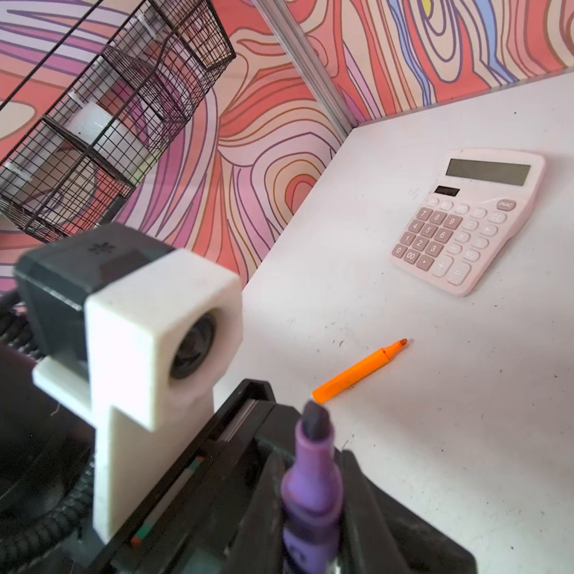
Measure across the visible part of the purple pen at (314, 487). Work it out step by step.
Physical span ≈ 1.4 cm
Endpoints: (280, 487), (343, 487)
Span in pixels = 343 - 280 = 63 px
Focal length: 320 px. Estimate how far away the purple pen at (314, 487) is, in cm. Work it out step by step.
Depth = focal length × physical span / span in pixels = 320 × 1.4 / 63 = 7.1 cm
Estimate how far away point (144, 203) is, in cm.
57.8
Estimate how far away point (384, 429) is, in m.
0.301
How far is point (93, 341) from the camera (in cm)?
6.5
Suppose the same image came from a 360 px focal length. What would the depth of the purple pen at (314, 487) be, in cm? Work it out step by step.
Depth = focal length × physical span / span in pixels = 360 × 1.4 / 63 = 8.0 cm
